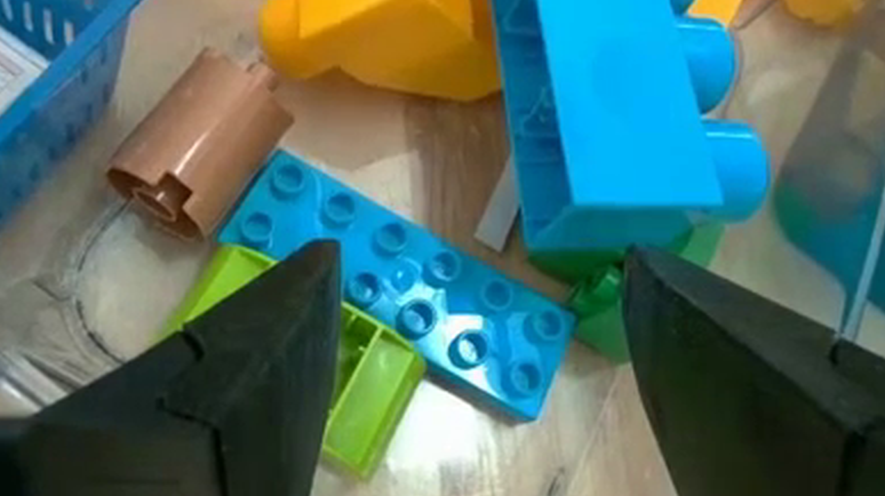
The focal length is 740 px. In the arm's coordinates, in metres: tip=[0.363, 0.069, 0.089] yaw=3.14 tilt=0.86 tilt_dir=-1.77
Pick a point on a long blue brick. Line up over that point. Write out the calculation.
Long blue brick: pixel (598, 30)
Where the gripper would land: (386, 374)
Gap right in the picture ≈ 0.045 m
Gap up in the picture ≈ 0.077 m
Picture right, in the arm's axes = (cos(yaw), sin(yaw)) = (cos(3.14), sin(3.14)) = (-1.000, 0.002)
Picture up, in the arm's axes = (-sin(yaw), cos(yaw)) = (-0.002, -1.000)
Move = gap right × picture right + gap up × picture up = 0.045 × (-1.000, 0.002) + 0.077 × (-0.002, -1.000) = (-0.045, -0.077) m
Target = tip + move = (0.363, 0.069) + (-0.045, -0.077) = (0.318, -0.008) m
Distance to move = √((-0.045)² + (-0.077)²) = 0.089 m
Lined up before moving (within 0.02 m)? 0.089 ≥ 0.02, so no
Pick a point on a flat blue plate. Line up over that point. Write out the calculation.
Flat blue plate: pixel (403, 275)
Where the gripper would land: (386, 374)
Gap right in the picture ≈ 0.007 m
Gap up in the picture ≈ 0.028 m
Picture right, in the arm's axes = (cos(yaw), sin(yaw)) = (cos(3.14), sin(3.14)) = (-1.000, 0.002)
Picture up, in the arm's axes = (-sin(yaw), cos(yaw)) = (-0.002, -1.000)
Move = gap right × picture right + gap up × picture up = 0.007 × (-1.000, 0.002) + 0.028 × (-0.002, -1.000) = (-0.007, -0.028) m
Target = tip + move = (0.363, 0.069) + (-0.007, -0.028) = (0.356, 0.041) m
Distance to move = √((-0.007)² + (-0.028)²) = 0.029 m
Lined up before moving (within 0.02 m)? 0.029 ≥ 0.02, so no
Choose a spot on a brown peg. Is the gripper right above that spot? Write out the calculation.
Brown peg: pixel (190, 142)
Where the gripper would land: (386, 374)
Gap right in the picture ≈ -0.052 m
Gap up in the picture ≈ 0.052 m
Picture right, in the arm's axes = (cos(yaw), sin(yaw)) = (cos(3.14), sin(3.14)) = (-1.000, 0.002)
Picture up, in the arm's axes = (-sin(yaw), cos(yaw)) = (-0.002, -1.000)
Move = gap right × picture right + gap up × picture up = -0.052 × (-1.000, 0.002) + 0.052 × (-0.002, -1.000) = (0.052, -0.052) m
Target = tip + move = (0.363, 0.069) + (0.052, -0.052) = (0.415, 0.017) m
Distance to move = √(0.052² + (-0.052)²) = 0.074 m
Lined up (within 0.02 m)? 0.074 ≥ 0.02, so no
